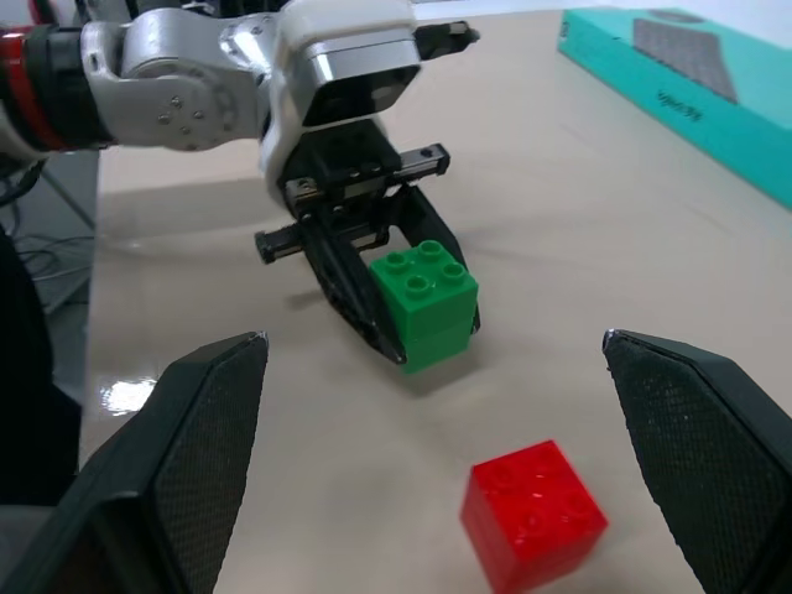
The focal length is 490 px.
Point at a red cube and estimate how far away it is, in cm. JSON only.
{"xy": [535, 514], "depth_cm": 14.4}
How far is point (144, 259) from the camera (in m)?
0.276
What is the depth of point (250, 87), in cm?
22.1
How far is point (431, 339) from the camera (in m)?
0.191
